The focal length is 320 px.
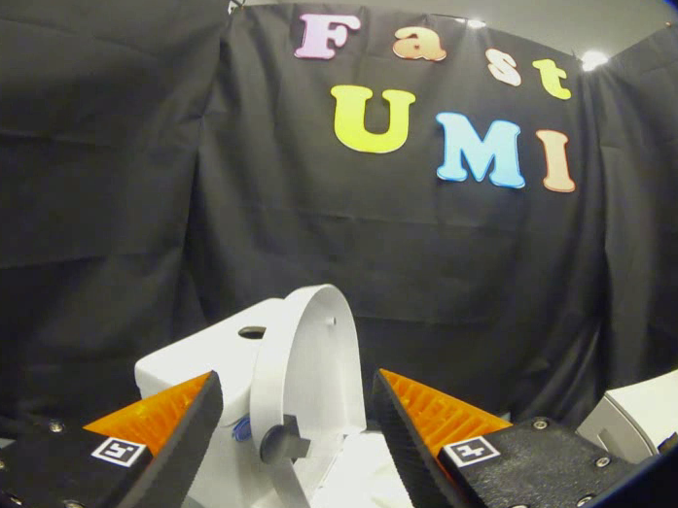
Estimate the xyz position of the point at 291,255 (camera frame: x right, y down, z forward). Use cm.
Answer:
(-16.2, 0.8, 107.9)

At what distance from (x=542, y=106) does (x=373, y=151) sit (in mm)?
828

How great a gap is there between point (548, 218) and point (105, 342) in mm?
1560

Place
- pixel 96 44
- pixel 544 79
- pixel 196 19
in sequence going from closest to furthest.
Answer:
pixel 96 44 < pixel 196 19 < pixel 544 79

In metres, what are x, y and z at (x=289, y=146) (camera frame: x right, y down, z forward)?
(-0.171, -0.441, 1.065)

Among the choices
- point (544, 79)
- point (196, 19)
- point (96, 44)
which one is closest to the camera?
point (96, 44)

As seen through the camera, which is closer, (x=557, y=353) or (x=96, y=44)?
(x=96, y=44)

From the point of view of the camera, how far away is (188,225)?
104.3 cm

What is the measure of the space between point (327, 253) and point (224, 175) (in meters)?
0.484

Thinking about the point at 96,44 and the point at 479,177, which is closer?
the point at 96,44

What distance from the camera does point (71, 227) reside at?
2.051 ft

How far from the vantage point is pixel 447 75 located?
1.053m

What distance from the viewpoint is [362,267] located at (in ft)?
3.483

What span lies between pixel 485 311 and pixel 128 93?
56.77 inches

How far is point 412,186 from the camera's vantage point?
104.4cm

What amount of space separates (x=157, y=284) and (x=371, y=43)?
138.8 centimetres

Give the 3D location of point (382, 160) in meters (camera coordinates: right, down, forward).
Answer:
(0.157, -0.369, 1.056)

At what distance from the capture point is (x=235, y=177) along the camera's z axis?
41.65 inches

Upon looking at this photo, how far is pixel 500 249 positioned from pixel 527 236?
0.128 meters

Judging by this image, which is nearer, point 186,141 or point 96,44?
point 96,44

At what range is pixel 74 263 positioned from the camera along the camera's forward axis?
642 millimetres

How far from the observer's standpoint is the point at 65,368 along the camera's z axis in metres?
0.598

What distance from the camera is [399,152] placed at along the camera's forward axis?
1053mm
